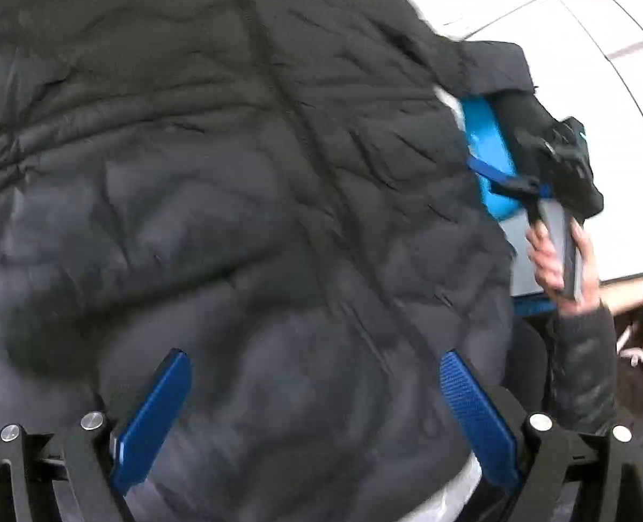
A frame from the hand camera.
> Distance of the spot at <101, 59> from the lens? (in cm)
It's 14.4 centimeters away.
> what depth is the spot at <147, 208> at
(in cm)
Approximately 15.0 centimeters.
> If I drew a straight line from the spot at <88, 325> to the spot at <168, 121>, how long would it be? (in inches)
I'd say 4.9 inches.
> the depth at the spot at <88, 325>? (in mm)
122 millimeters, roughly.
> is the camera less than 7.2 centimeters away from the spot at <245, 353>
nope
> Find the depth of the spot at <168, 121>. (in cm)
17.2 centimeters, roughly.
